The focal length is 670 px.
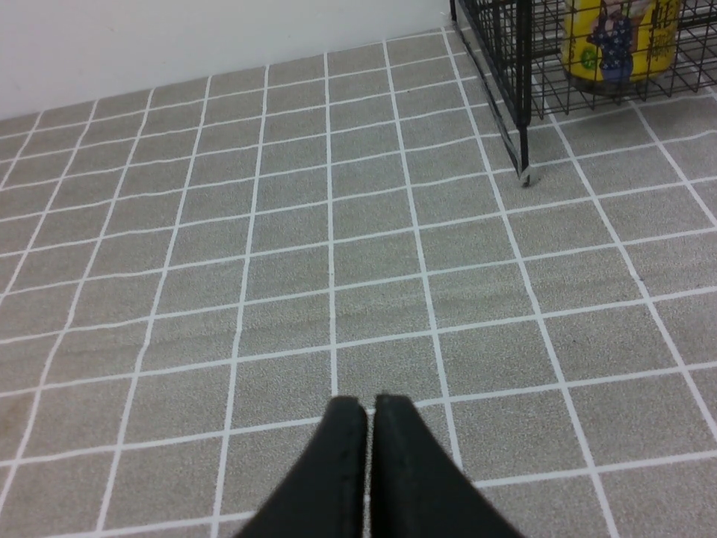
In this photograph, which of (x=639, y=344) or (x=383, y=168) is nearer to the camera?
(x=639, y=344)

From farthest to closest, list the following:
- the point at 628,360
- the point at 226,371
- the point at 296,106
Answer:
the point at 296,106
the point at 226,371
the point at 628,360

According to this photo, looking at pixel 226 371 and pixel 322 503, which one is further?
pixel 226 371

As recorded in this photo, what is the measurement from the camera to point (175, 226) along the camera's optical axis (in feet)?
1.317

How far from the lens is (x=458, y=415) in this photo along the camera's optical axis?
0.887ft

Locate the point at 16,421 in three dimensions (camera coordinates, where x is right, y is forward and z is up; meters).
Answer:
(-0.154, 0.303, -0.069)

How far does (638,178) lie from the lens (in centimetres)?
36.5

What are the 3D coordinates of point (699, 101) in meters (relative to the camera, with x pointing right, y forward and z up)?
(0.205, 0.412, 0.101)

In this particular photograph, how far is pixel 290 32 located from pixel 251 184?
0.560ft

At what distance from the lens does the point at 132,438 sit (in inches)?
11.27

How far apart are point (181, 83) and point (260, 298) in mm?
282

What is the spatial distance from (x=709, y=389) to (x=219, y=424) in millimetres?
196

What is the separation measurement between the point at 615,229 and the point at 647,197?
0.032 meters

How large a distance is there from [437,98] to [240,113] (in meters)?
0.143

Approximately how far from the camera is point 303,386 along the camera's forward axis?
294mm

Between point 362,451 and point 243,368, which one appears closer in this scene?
point 362,451

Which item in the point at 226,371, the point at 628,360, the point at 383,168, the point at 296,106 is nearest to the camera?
the point at 628,360

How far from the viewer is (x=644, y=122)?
40.3 centimetres

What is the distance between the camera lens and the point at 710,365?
27.0 cm

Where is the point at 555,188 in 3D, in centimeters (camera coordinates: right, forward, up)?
(10.7, 36.9, 4.4)

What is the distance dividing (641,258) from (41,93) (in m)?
0.461

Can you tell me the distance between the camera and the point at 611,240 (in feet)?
1.088

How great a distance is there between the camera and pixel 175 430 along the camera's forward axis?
286 mm
